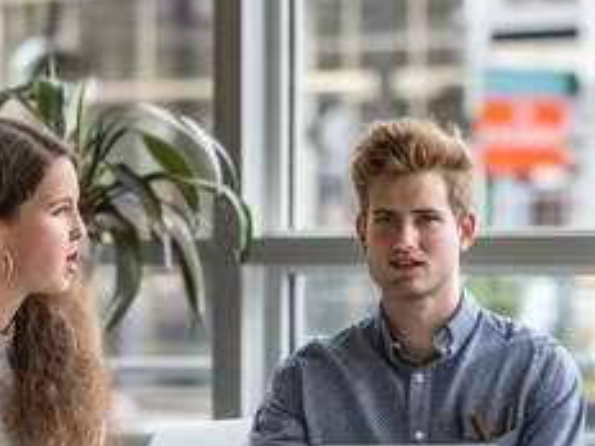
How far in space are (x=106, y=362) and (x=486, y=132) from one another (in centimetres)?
256

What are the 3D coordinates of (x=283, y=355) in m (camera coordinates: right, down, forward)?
(-0.03, 0.28, 4.67)

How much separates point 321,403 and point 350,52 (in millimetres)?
1715

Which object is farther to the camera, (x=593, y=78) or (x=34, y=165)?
(x=593, y=78)

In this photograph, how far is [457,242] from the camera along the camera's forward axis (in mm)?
3611

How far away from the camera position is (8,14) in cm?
656

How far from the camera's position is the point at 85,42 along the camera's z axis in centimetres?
631

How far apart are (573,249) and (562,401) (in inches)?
33.6

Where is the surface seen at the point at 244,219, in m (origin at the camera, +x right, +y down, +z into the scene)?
(-0.11, -0.01, 4.51)

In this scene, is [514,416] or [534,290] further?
[534,290]

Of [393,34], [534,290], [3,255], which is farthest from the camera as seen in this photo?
[393,34]

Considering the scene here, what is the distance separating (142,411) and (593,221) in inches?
43.6

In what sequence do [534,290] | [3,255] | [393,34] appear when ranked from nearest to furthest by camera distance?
[3,255]
[534,290]
[393,34]

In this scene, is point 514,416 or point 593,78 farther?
point 593,78

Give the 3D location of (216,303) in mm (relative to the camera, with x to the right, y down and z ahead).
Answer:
(-171, 172, 4696)

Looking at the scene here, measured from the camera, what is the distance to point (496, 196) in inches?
228

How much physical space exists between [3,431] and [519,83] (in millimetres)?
3005

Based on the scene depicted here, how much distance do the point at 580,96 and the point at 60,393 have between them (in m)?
2.88

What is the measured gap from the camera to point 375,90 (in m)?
5.33

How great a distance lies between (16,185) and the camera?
11.1 ft

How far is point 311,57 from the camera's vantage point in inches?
190

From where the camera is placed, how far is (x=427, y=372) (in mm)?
3551

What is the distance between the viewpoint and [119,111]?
4502mm
